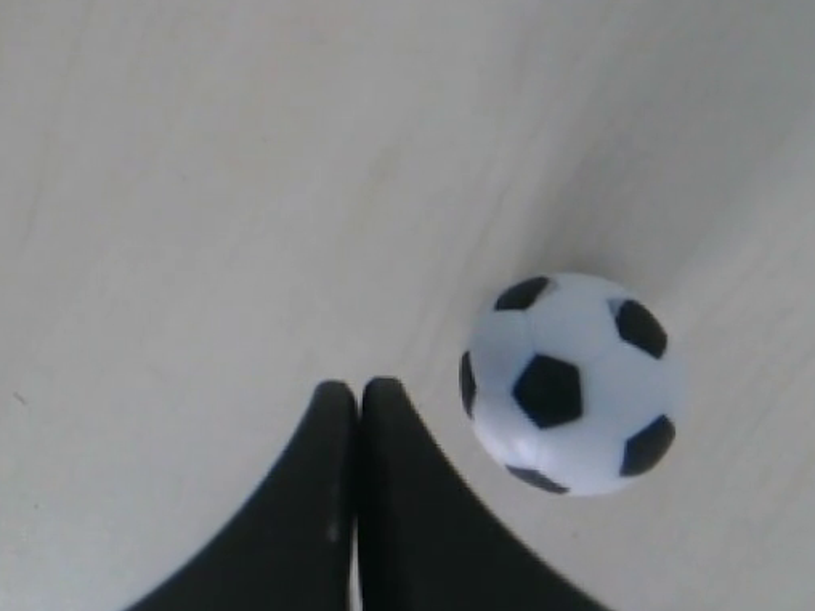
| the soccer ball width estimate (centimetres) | 3.3 |
